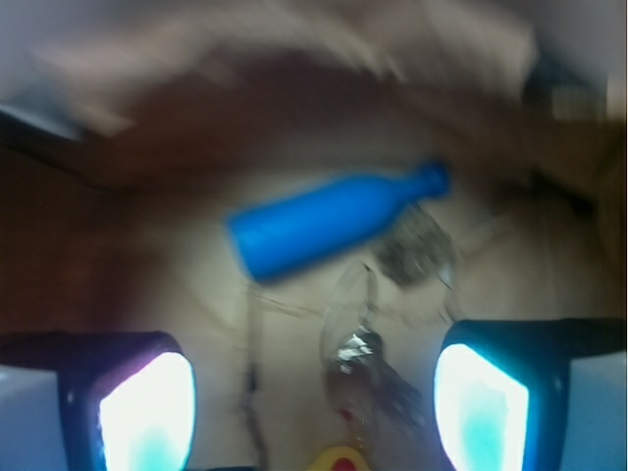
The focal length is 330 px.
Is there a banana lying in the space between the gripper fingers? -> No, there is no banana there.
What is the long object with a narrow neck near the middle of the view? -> It is a bottle.
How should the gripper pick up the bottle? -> Grip across its body, gently.
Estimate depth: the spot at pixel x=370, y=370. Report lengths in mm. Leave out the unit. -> 156
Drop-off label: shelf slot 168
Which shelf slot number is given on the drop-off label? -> The label gives shelf slot 168.
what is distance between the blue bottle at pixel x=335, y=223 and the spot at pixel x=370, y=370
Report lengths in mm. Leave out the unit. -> 74
